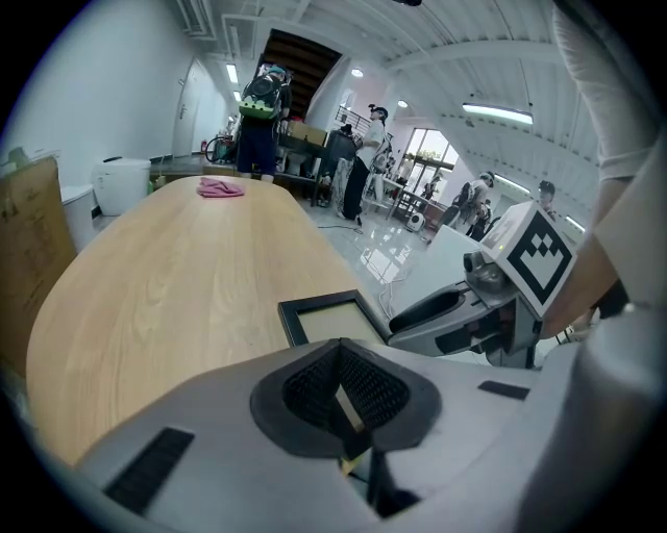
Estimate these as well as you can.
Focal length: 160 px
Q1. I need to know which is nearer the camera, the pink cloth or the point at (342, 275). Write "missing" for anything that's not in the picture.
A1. the point at (342, 275)

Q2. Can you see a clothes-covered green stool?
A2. no

